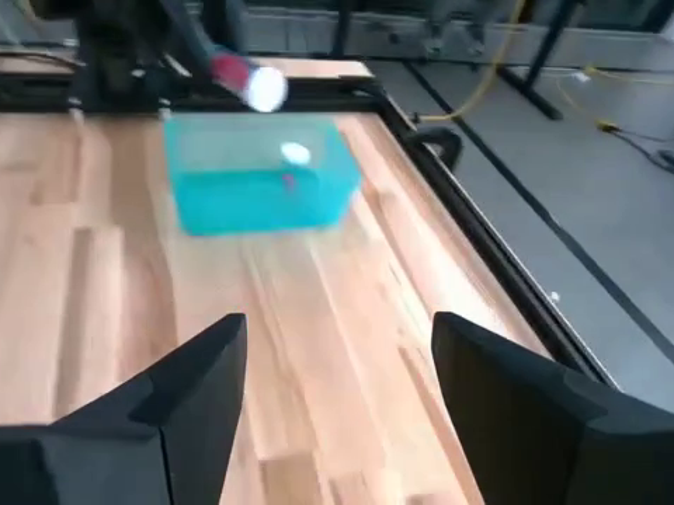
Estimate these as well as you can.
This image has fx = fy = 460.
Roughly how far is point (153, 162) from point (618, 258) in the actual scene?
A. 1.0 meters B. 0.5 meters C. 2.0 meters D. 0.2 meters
C
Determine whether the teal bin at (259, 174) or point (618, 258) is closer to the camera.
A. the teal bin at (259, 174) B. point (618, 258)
A
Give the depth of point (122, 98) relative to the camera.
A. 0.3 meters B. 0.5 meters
B
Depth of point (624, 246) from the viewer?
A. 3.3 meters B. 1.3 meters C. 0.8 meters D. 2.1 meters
D
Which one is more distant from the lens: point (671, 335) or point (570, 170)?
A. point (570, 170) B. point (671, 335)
A
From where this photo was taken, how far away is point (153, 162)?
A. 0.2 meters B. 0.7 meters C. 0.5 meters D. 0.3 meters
C
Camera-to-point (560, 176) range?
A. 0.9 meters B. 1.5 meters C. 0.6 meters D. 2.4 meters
D
